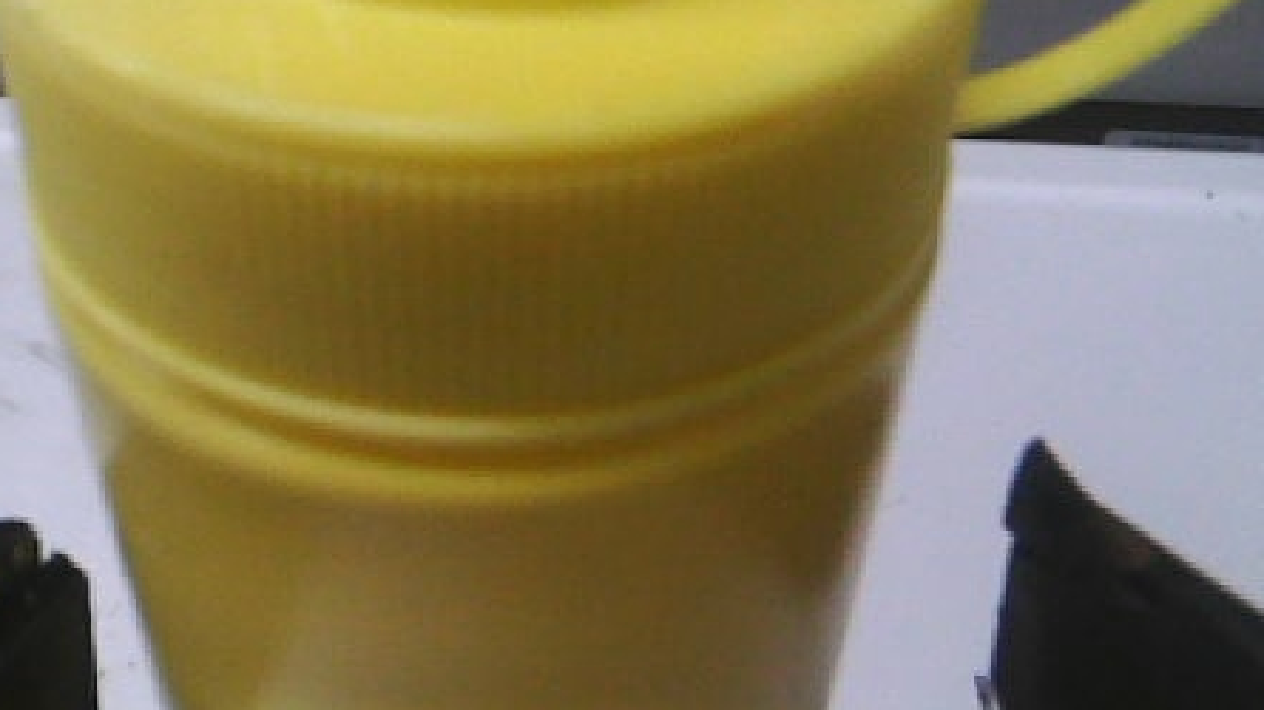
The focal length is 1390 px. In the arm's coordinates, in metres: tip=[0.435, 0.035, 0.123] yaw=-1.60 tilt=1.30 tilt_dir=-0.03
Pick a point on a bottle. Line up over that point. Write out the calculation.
Bottle: at (487, 4)
Spot straight below the gripper: (541, 609)
Offset right in the picture ≈ -0.003 m
Offset up in the picture ≈ -0.007 m, ignoring height (the point only appears above the landing spot because of the viewpoint)
Picture right, in the arm's axes = (cos(yaw), sin(yaw)) = (cos(-1.60), sin(-1.60)) = (-0.029, -1.000)
Picture up, in the arm's axes = (-sin(yaw), cos(yaw)) = (1.000, -0.029)
Move = offset right × picture right + offset up × picture up = -0.003 × (-0.029, -1.000) + (-0.007) × (1.000, -0.029) = (-0.007, 0.003) m
Target = tip + move = (0.435, 0.035) + (-0.007, 0.003) = (0.428, 0.038) m
Distance to move = √((-0.007)² + 0.003²) = 0.008 m
Lined up before moving (within 0.02 m)? 0.008 < 0.02, so yes
